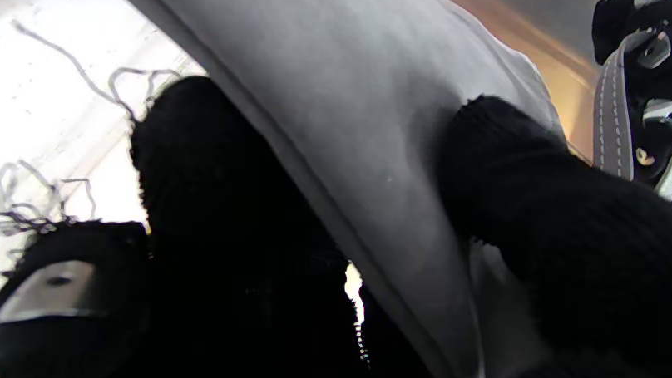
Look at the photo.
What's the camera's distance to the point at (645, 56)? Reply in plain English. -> The point at (645, 56) is at a depth of 195 mm.
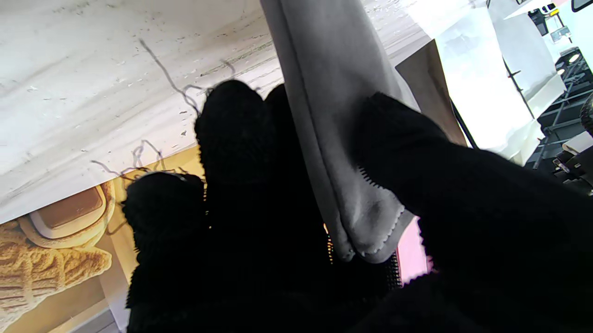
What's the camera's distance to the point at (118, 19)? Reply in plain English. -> The point at (118, 19) is at a depth of 165 mm.
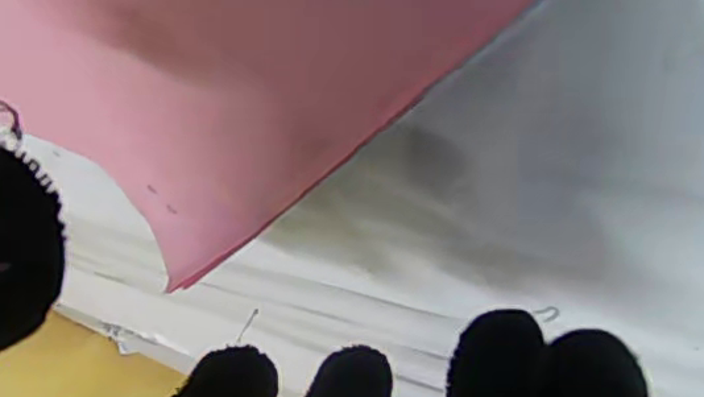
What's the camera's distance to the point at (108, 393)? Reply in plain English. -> The point at (108, 393) is at a depth of 396 mm.
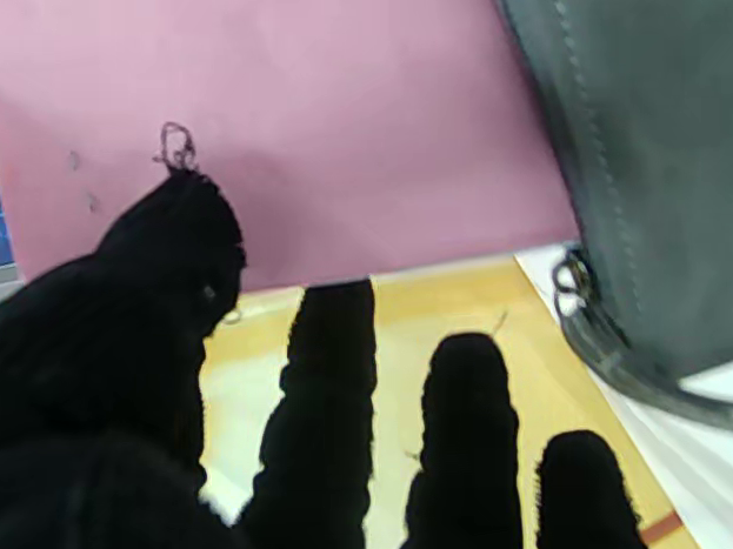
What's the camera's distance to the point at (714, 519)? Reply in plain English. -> The point at (714, 519) is at a depth of 456 mm.
